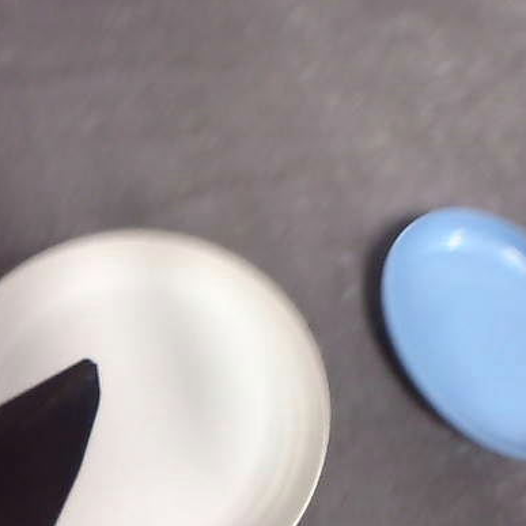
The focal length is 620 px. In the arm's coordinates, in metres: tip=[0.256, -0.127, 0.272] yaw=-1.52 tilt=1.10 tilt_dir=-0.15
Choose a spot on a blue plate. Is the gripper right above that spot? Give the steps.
Blue plate: at (484, 306)
Going straight down, the gripper lands: below the image
Gap right in the image ≈ 0.227 m
Gap up in the image ≈ 0.212 m
Image right, in the arm's axes = (cos(yaw), sin(yaw)) = (cos(-1.52), sin(-1.52)) = (0.051, -0.999)
Image up, in the arm's axes = (-sin(yaw), cos(yaw)) = (0.999, 0.051)
Move = gap right * image right + gap up * image up = 0.227 * (0.051, -0.999) + 0.212 * (0.999, 0.051) = (0.223, -0.216) m
Target = tip + move = (0.256, -0.127) + (0.223, -0.216) = (0.479, -0.343) m
Distance to move = sqrt(0.223^2 + (-0.216)^2) = 0.310 m
Lined up (within 0.02 m)? 0.310 >= 0.02, so no
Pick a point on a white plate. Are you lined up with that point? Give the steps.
White plate: at (205, 449)
Going straight down, the gripper lands: below the image
Gap right in the image ≈ 0.021 m
Gap up in the image ≈ 0.073 m
Image right, in the arm's axes = (cos(yaw), sin(yaw)) = (cos(-1.52), sin(-1.52)) = (0.051, -0.999)
Image up, in the arm's axes = (-sin(yaw), cos(yaw)) = (0.999, 0.051)
Move = gap right * image right + gap up * image up = 0.021 * (0.051, -0.999) + 0.073 * (0.999, 0.051) = (0.074, -0.017) m
Target = tip + move = (0.256, -0.127) + (0.074, -0.017) = (0.330, -0.144) m
Distance to move = sqrt(0.074^2 + (-0.017)^2) = 0.076 m
Lined up (within 0.02 m)? 0.076 >= 0.02, so no
